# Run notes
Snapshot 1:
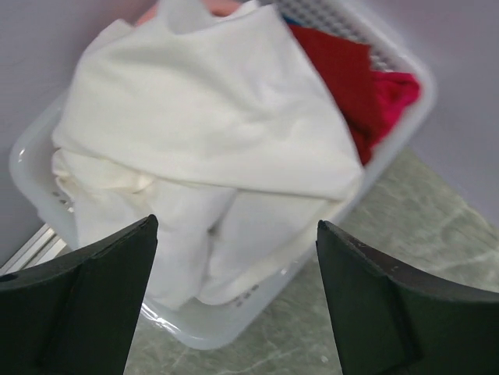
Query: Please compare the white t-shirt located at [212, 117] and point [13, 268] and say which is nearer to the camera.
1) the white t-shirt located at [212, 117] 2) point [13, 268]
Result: 1
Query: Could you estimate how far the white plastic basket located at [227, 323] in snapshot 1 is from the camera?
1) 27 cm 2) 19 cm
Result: 1
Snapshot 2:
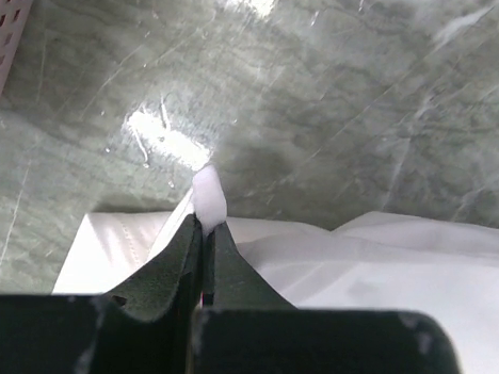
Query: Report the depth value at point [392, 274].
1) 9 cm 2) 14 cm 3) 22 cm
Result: 3
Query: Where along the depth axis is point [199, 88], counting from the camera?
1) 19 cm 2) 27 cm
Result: 1
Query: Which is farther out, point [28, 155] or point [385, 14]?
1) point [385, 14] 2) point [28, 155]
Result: 2
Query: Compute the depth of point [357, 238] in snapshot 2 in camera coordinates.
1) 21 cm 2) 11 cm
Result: 1
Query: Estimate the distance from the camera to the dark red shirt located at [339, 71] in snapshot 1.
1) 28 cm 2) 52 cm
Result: 1
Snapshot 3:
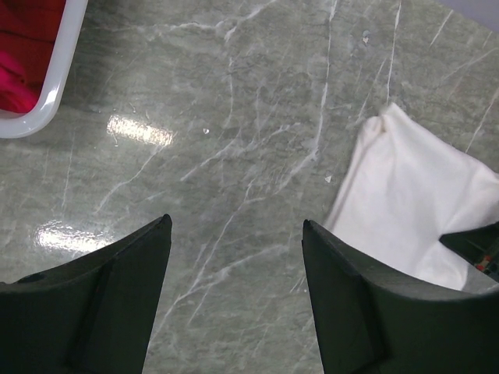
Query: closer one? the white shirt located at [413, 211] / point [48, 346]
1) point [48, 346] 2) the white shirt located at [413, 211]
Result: 1
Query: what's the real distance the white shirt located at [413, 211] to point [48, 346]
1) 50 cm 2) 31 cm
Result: 1
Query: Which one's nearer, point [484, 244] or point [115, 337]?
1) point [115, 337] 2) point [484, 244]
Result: 1
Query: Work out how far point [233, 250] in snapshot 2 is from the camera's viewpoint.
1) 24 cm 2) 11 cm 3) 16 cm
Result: 2
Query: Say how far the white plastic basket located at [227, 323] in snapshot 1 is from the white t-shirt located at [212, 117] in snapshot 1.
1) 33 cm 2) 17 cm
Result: 2
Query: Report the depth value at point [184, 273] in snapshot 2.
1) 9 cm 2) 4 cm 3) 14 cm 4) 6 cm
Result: 1
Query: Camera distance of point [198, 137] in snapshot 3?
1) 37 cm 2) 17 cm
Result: 1
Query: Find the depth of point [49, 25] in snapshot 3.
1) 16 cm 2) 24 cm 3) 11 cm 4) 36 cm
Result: 2
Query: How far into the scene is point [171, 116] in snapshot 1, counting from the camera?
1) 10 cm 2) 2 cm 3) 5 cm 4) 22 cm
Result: 4
